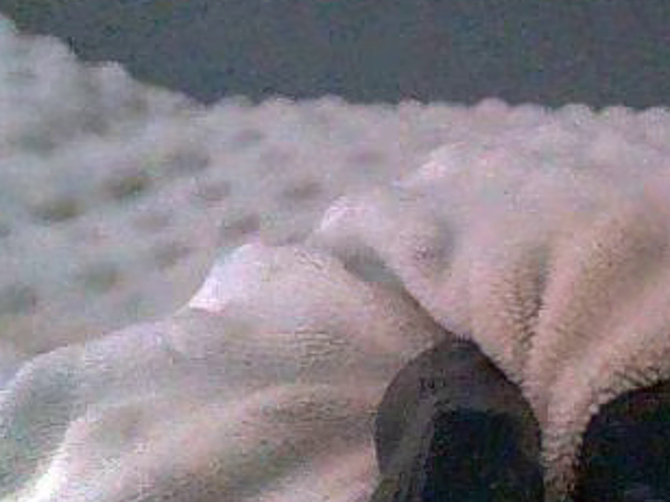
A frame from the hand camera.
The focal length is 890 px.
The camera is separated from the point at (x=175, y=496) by 98 mm.
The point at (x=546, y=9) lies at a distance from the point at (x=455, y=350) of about 357 mm.
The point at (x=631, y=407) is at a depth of 69 mm.
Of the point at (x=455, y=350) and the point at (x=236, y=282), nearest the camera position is the point at (x=455, y=350).
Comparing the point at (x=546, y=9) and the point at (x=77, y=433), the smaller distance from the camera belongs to the point at (x=77, y=433).
